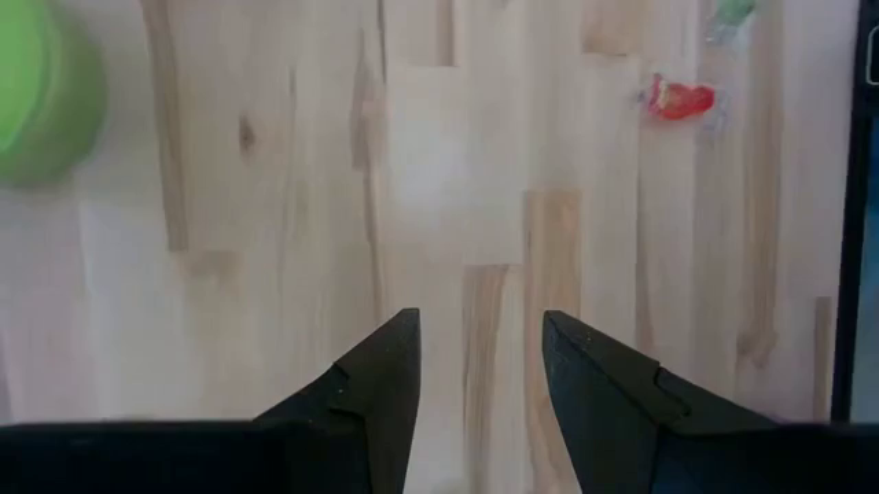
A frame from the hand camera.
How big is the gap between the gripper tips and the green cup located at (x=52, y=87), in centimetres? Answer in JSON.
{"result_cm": 20.6}
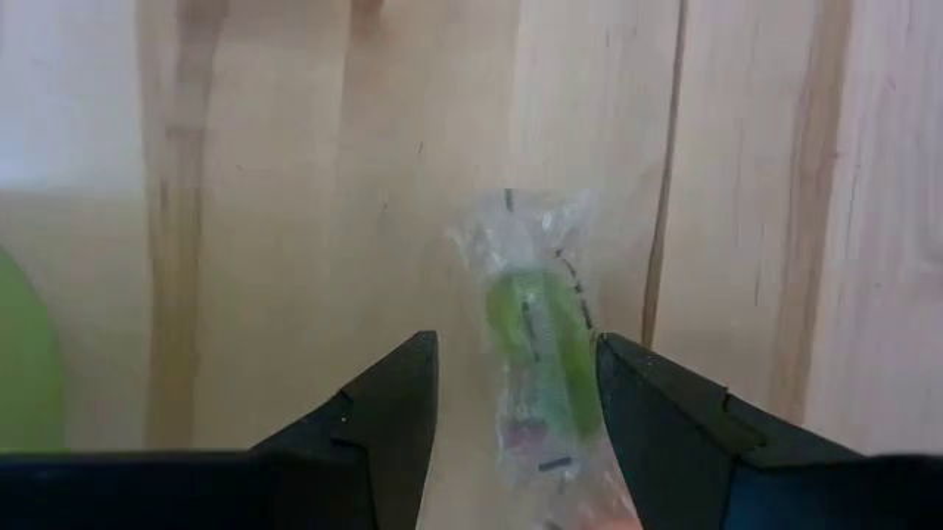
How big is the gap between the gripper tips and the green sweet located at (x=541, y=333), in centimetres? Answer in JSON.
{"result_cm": 1.6}
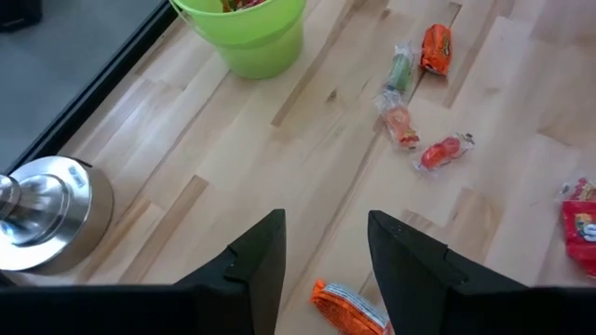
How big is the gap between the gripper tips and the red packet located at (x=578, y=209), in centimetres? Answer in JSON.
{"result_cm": 29.7}
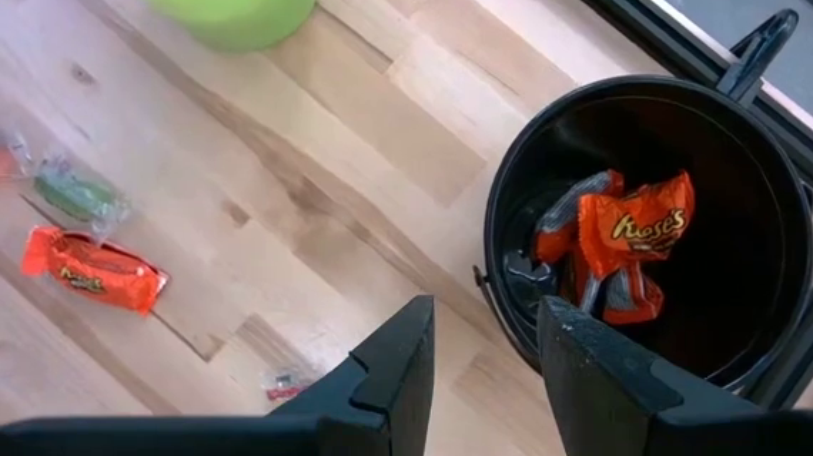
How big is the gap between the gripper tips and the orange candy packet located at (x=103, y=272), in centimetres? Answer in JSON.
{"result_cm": 28.2}
